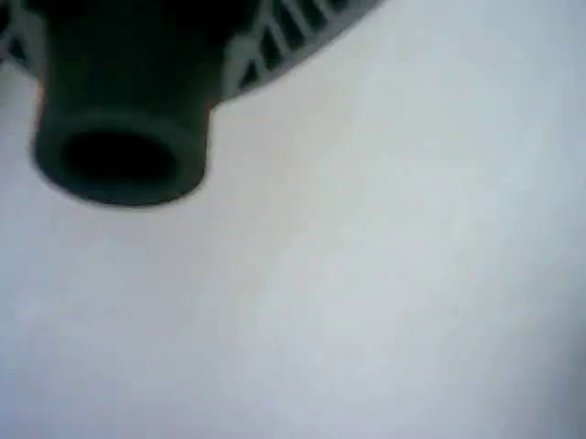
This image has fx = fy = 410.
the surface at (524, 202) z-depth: 23.2 cm
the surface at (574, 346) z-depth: 20.7 cm
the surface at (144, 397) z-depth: 24.1 cm
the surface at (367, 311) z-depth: 23.1 cm
